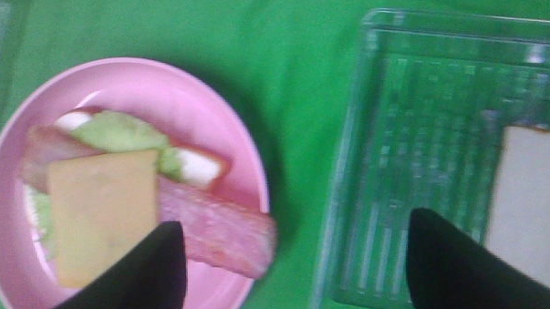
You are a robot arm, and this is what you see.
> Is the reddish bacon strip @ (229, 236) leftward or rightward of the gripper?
left
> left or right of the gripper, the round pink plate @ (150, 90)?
left
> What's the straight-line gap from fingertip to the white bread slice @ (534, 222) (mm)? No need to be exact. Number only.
247
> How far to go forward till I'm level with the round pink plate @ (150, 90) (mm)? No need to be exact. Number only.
220
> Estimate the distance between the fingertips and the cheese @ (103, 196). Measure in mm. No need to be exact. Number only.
228
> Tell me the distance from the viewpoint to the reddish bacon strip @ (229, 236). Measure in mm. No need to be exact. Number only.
299
